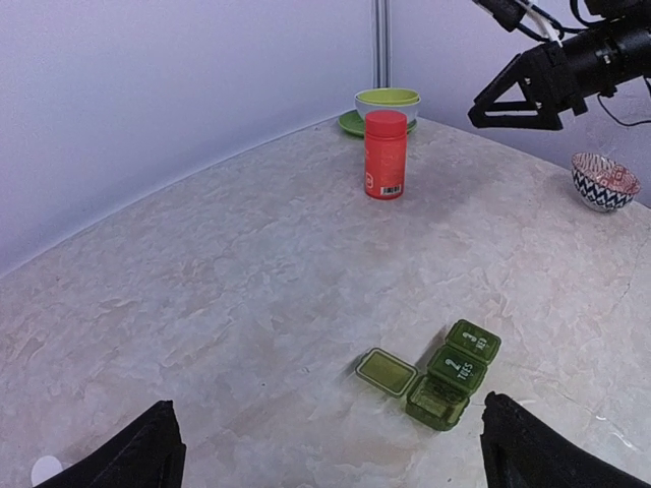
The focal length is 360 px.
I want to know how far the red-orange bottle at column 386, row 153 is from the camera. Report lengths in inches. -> 16.6
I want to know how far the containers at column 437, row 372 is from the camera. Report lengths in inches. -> 9.3
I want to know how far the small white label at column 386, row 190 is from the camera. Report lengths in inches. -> 17.8
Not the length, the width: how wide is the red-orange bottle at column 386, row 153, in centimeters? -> 5.1
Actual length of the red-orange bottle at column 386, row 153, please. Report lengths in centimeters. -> 11.4
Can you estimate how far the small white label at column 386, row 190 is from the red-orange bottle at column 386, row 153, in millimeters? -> 52
